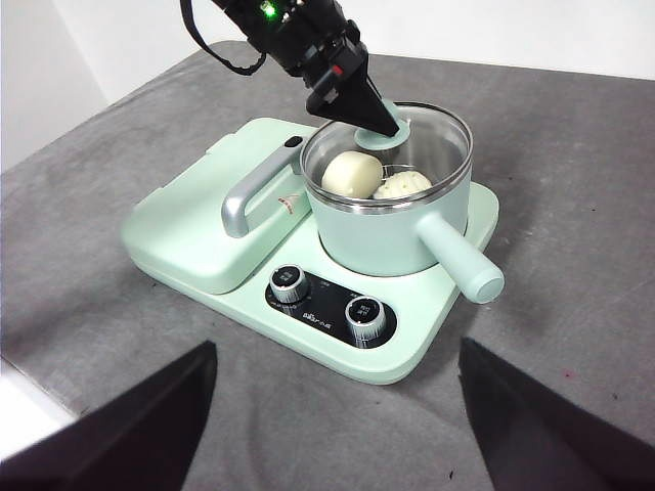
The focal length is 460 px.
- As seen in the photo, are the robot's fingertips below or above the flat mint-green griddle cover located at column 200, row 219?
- below
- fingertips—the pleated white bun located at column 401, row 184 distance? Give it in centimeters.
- 31.4 cm
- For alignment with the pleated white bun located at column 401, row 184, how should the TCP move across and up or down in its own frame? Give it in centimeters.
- 6.0 cm right; 2.9 cm down
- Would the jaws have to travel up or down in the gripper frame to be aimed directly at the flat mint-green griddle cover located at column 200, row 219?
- down
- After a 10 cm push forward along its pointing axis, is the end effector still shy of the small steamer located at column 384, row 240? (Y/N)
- Y
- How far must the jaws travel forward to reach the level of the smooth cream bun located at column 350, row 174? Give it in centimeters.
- 33.0 cm
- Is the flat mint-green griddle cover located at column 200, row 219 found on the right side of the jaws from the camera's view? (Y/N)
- N
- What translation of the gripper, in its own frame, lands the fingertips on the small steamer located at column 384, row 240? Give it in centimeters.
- 4.1 cm right; 6.8 cm down; 26.5 cm forward
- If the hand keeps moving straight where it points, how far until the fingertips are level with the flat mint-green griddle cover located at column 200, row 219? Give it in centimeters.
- 35.8 cm
